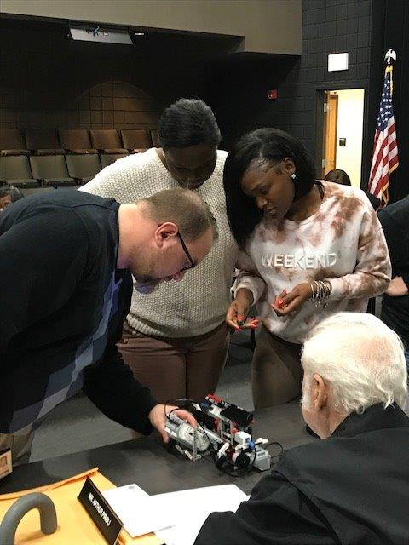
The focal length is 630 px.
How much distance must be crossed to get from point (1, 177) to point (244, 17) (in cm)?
389

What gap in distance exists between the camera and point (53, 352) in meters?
1.35

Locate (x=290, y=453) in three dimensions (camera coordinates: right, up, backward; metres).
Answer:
(0.14, -0.30, -1.04)

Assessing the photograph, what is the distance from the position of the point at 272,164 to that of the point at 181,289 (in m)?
0.50

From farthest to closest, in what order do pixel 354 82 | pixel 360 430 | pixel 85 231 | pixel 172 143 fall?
pixel 354 82 > pixel 172 143 > pixel 85 231 > pixel 360 430

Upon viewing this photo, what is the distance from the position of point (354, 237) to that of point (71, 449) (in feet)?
6.38

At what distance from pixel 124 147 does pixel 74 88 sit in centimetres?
130

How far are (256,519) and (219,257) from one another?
1107 millimetres

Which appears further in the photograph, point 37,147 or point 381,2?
point 37,147

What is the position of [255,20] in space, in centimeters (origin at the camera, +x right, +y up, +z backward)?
(69, 340, -853)

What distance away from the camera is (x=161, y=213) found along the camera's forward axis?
140 centimetres

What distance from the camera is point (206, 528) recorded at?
1.08m

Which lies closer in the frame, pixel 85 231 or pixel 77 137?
pixel 85 231

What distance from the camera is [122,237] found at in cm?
140

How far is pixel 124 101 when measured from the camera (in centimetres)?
1098

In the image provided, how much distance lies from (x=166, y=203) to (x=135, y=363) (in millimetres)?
782

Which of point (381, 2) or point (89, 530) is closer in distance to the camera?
point (89, 530)

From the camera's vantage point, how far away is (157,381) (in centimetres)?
201

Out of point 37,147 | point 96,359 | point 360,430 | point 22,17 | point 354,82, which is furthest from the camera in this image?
point 37,147

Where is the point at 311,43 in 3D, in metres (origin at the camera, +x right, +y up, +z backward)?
(1.50, 3.22, -8.86)

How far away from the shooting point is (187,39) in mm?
9664

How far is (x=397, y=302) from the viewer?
2.47m

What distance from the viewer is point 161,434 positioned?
162 cm
